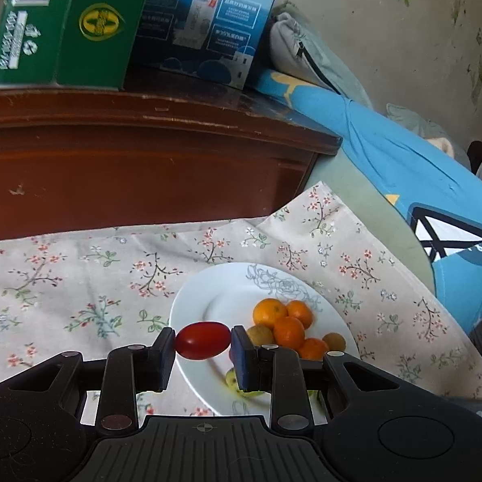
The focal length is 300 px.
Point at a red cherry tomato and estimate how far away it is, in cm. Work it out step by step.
Pixel: (202, 340)
Endpoints: (202, 321), (202, 359)
Apparent size = 359 - 321 = 38 px
Actual size ≈ 1.9 cm
Distance = focal length · actual size / apparent size = 300 · 1.9 / 38 = 15.0 cm
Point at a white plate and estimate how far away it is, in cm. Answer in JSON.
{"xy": [204, 293], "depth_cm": 30.3}
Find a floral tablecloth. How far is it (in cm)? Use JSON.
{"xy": [42, 289], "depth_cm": 25.7}
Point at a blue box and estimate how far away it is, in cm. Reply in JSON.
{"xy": [204, 26], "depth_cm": 38.9}
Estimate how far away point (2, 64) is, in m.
0.157
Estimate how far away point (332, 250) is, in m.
0.395
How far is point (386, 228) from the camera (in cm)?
33.7
